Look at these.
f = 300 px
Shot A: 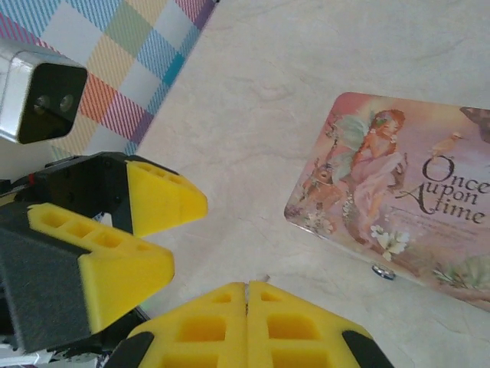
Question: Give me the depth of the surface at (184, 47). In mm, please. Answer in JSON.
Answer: {"estimate_mm": 793}

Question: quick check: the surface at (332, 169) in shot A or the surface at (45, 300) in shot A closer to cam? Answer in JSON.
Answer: {"estimate": "surface at (45, 300) in shot A"}

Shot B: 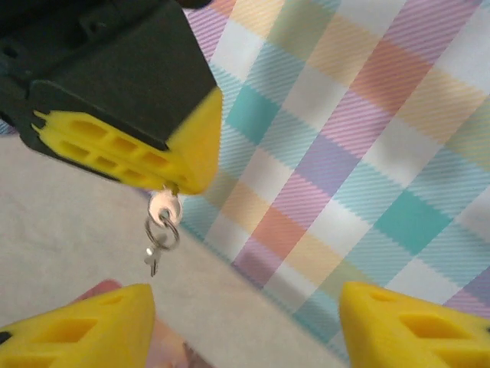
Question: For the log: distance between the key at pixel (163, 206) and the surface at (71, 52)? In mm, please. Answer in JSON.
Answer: {"estimate_mm": 62}

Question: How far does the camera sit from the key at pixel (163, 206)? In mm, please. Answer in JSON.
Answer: {"estimate_mm": 123}

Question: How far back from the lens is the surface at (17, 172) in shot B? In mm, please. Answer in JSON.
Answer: {"estimate_mm": 588}

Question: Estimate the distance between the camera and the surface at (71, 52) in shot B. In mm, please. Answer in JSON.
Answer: {"estimate_mm": 88}

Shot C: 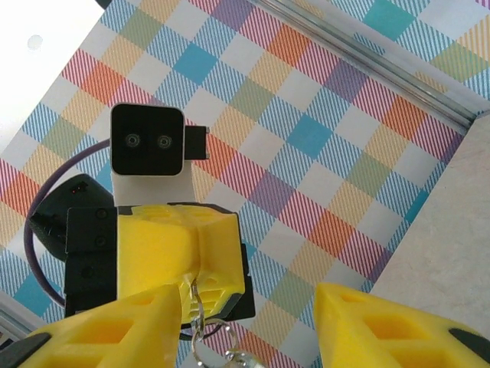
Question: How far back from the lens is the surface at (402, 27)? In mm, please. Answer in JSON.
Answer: {"estimate_mm": 638}

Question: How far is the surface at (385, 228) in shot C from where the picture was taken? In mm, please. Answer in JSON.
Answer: {"estimate_mm": 740}

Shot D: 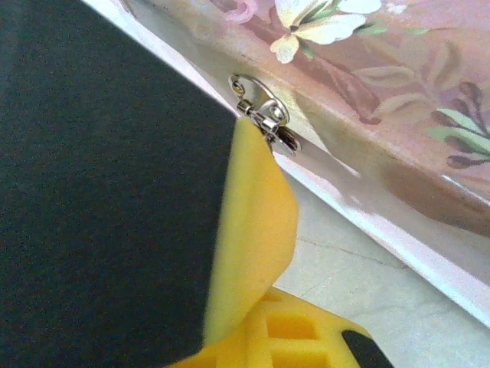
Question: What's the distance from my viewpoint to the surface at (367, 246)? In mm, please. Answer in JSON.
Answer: {"estimate_mm": 152}

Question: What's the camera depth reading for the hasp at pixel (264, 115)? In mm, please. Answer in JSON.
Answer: {"estimate_mm": 102}

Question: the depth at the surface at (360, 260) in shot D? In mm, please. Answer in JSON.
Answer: {"estimate_mm": 151}

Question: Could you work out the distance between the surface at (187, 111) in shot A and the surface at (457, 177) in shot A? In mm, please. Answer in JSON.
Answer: {"estimate_mm": 520}

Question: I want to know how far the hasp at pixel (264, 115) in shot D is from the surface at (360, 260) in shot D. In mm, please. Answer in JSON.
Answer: {"estimate_mm": 95}

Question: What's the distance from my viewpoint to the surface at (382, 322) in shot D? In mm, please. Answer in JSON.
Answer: {"estimate_mm": 141}

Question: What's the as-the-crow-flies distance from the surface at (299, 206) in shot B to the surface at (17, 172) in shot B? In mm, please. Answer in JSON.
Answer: {"estimate_mm": 561}

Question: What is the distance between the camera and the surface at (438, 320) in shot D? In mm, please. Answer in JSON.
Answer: {"estimate_mm": 134}

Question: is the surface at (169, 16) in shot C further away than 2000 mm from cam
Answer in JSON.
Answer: {"estimate": false}

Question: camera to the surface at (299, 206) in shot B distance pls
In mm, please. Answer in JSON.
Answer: {"estimate_mm": 600}

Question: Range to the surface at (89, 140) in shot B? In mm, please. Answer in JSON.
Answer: {"estimate_mm": 99}

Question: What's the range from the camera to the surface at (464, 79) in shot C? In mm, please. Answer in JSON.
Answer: {"estimate_mm": 655}

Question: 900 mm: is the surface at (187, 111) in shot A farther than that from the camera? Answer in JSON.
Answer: {"estimate": false}

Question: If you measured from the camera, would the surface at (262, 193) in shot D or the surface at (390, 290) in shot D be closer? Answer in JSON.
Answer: {"estimate": "surface at (262, 193) in shot D"}

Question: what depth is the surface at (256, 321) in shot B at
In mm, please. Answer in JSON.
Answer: {"estimate_mm": 573}

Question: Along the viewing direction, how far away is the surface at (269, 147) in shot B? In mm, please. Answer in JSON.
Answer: {"estimate_mm": 598}

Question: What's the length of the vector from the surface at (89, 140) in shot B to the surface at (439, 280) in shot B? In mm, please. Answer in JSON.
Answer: {"estimate_mm": 612}

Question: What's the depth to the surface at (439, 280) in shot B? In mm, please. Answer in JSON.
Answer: {"estimate_mm": 525}

